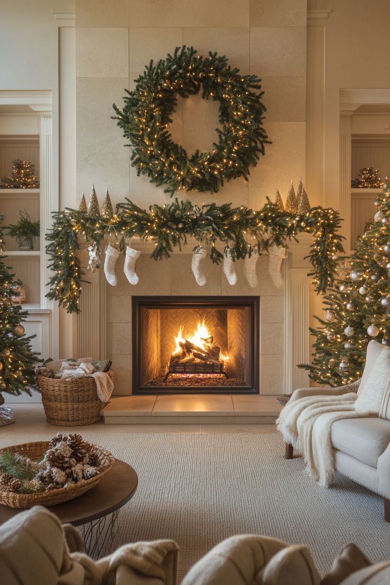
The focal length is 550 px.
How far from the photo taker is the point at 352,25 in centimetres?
515

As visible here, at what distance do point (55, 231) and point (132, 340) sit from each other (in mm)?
1249

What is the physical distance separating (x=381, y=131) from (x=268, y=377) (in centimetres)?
269

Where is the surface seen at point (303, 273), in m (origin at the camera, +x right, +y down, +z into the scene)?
(1.02, -0.18, 5.14)

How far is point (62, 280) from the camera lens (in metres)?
4.80

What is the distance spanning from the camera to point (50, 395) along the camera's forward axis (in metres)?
4.49

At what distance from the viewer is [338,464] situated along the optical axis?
309 centimetres

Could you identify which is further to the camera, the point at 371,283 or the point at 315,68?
the point at 315,68

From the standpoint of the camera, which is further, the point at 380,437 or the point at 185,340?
the point at 185,340

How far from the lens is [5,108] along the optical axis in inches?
213

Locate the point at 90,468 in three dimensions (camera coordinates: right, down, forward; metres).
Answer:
(-0.45, 0.75, 2.34)

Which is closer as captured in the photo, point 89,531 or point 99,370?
point 89,531

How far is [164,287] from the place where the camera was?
527 cm

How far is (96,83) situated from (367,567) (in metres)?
4.90

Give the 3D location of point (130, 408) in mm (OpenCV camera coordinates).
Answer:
(-550, 993, 4676)

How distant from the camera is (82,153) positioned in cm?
502

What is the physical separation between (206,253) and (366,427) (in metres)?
2.42

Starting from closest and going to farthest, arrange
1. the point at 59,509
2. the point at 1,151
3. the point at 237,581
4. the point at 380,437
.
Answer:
the point at 237,581 → the point at 59,509 → the point at 380,437 → the point at 1,151

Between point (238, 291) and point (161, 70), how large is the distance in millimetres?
2126

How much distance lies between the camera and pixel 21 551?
0.81 m

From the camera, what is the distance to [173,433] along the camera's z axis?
4.27 metres

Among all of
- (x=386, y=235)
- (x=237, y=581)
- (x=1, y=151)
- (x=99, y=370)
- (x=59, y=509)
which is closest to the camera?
(x=237, y=581)

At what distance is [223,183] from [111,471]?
10.2ft
